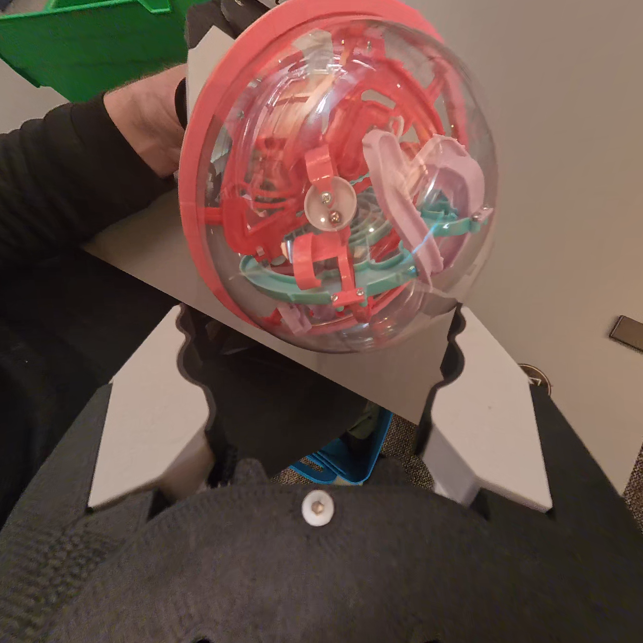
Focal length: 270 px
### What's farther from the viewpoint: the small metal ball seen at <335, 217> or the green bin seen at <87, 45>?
The green bin.

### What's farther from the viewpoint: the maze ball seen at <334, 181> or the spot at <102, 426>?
The maze ball seen at <334, 181>.

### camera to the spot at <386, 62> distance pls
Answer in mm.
About 99 millimeters.

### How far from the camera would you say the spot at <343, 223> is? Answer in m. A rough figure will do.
About 0.10 meters.

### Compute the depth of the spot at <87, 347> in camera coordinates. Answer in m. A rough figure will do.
About 0.30 meters.

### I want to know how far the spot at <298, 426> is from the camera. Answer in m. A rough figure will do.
About 0.25 meters.

